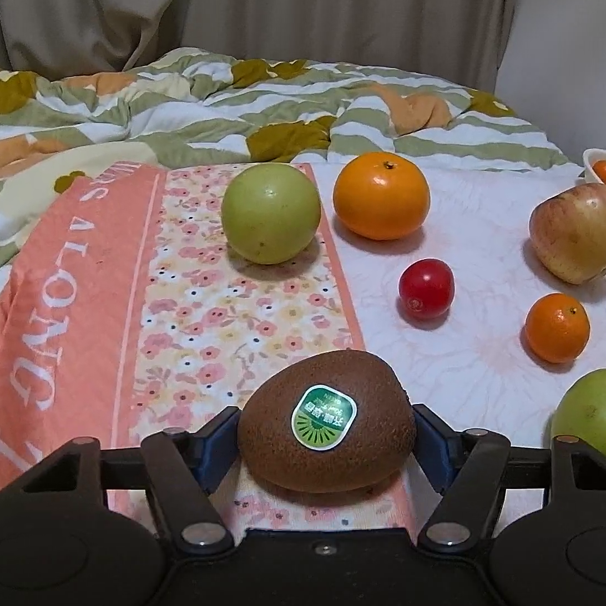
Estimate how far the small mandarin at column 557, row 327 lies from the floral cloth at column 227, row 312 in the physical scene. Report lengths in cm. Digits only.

16.8

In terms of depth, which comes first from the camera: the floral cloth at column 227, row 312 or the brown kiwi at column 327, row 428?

brown kiwi

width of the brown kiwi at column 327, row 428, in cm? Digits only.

5.9

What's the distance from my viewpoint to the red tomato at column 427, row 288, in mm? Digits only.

200

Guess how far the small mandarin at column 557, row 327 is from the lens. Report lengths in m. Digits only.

0.188

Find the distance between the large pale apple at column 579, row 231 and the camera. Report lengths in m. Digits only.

0.210

